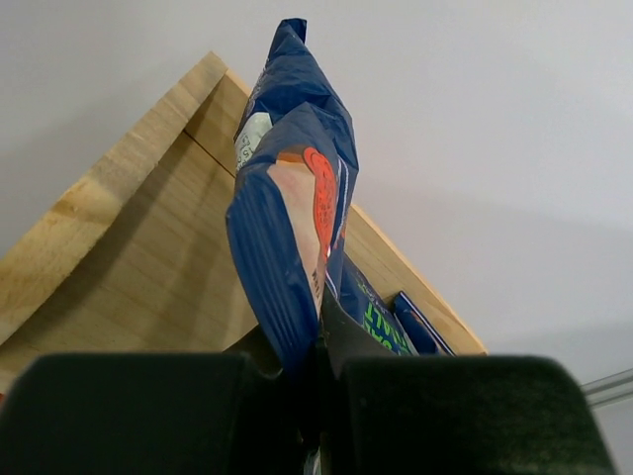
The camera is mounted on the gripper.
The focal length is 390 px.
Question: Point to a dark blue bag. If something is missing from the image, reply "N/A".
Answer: (292, 228)

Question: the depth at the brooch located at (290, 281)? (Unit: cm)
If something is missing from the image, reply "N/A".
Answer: N/A

